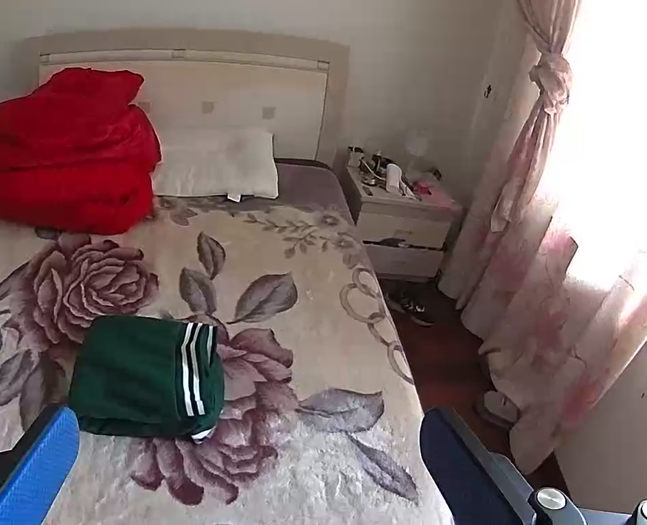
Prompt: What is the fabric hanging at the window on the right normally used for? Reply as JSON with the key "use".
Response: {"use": "covering the window to block light and give privacy"}

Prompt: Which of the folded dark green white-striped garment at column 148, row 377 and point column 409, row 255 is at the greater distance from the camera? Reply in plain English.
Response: The farther one is point column 409, row 255.

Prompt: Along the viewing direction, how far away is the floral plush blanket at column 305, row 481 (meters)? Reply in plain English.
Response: 0.72m or so.

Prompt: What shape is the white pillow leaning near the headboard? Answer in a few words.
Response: Roughly rectangular

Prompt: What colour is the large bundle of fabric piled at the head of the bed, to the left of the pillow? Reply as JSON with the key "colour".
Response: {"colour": "red"}

